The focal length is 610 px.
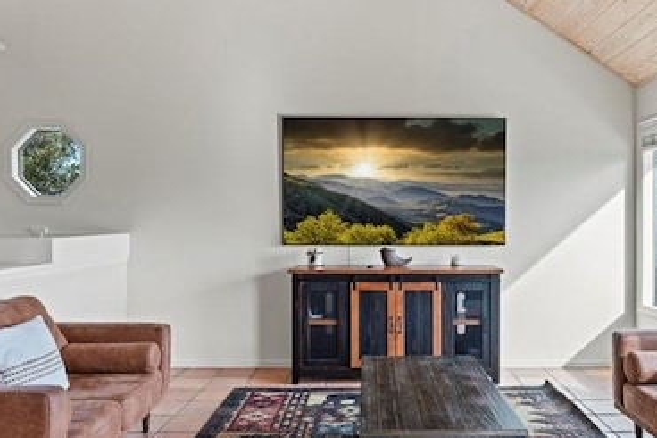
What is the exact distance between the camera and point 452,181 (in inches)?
199

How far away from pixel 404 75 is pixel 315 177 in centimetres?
113

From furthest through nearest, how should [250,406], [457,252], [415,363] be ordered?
[457,252] > [250,406] > [415,363]

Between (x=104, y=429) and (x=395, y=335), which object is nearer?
(x=104, y=429)

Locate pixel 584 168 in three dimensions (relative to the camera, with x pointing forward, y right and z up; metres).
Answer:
(5.02, 2.18, 0.42)

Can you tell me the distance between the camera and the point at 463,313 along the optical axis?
15.3 feet

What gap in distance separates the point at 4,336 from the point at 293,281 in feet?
7.08

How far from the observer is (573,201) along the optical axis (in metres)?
5.03

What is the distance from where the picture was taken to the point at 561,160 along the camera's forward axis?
5.02 m

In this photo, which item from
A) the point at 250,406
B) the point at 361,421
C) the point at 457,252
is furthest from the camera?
the point at 457,252

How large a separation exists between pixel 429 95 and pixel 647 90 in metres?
1.79

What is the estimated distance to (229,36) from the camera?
5.19m

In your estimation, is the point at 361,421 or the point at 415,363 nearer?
the point at 361,421

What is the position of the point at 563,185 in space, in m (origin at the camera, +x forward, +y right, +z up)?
(5.03, 2.00, 0.29)

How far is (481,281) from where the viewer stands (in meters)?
4.62

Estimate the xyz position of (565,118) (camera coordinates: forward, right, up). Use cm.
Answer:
(501, 201, 85)

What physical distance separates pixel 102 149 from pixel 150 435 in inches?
101

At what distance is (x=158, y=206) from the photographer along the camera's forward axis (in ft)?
17.2

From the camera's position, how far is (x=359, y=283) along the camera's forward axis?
4.69 meters

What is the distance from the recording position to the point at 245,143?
17.0 feet

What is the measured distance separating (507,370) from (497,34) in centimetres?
281

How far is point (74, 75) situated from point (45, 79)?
0.78 ft

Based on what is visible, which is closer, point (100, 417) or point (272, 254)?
point (100, 417)
